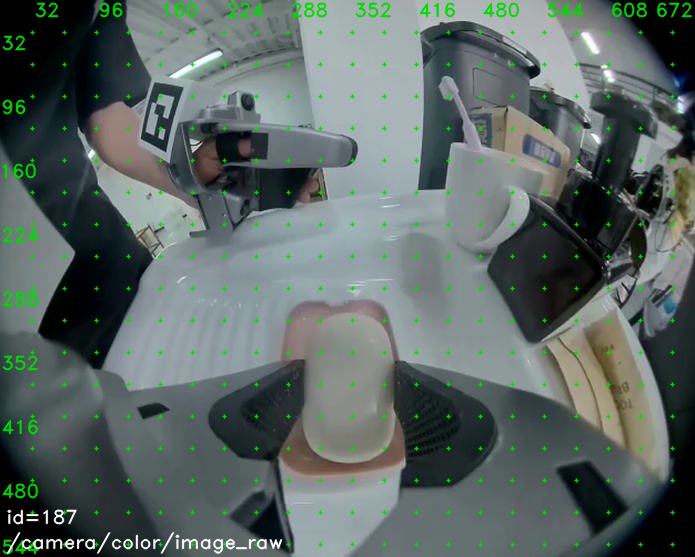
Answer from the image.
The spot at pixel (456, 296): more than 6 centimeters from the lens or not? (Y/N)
Y

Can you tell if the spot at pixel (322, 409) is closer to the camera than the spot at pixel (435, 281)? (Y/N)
Y

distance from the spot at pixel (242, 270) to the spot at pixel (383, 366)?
approx. 14.9 centimeters

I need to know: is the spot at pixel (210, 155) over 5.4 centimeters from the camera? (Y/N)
Y

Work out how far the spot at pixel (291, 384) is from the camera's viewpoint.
approx. 8.8 centimeters

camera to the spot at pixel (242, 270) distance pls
approx. 14.8 centimeters

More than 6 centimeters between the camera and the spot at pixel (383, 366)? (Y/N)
Y

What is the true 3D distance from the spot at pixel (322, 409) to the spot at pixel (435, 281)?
approx. 12.7 centimeters

